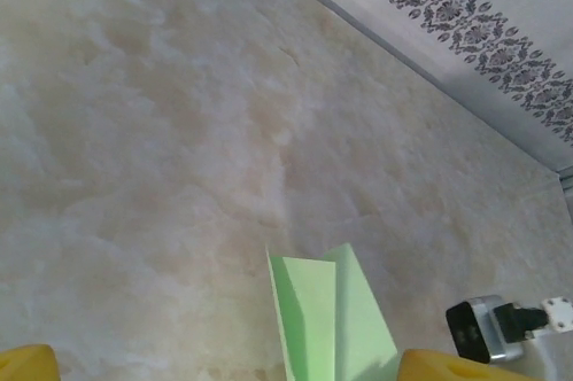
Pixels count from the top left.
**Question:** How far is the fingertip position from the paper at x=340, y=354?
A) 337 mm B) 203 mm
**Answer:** B) 203 mm

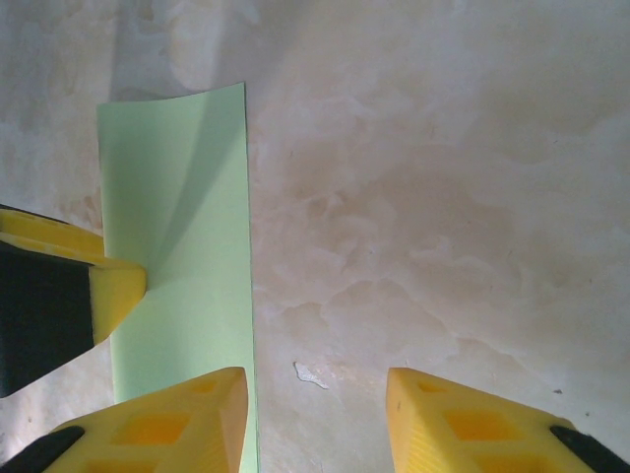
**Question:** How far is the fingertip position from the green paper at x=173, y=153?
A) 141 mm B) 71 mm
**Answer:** A) 141 mm

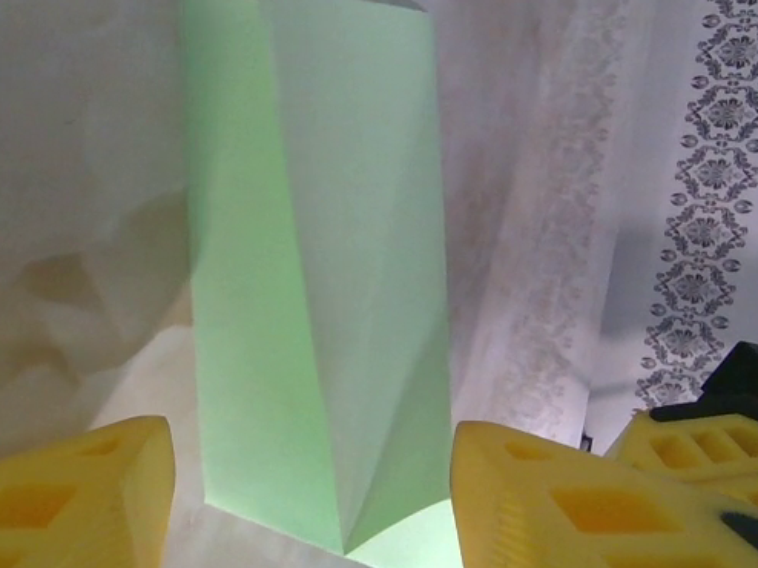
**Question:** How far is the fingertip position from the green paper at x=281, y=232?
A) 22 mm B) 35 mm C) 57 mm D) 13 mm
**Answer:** B) 35 mm

